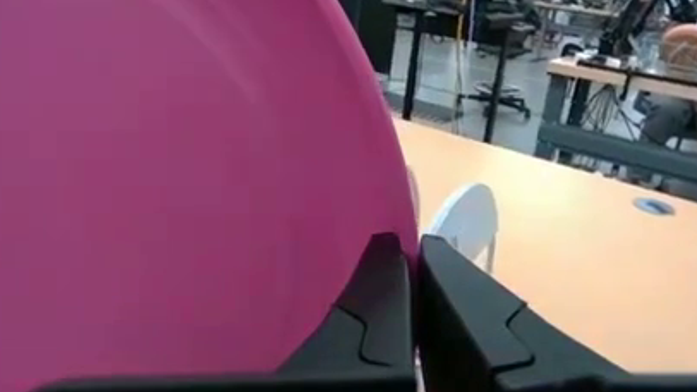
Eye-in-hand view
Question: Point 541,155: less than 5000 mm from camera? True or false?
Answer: True

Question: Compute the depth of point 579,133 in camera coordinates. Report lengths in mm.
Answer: 2455

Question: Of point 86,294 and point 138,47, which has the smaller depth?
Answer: point 138,47

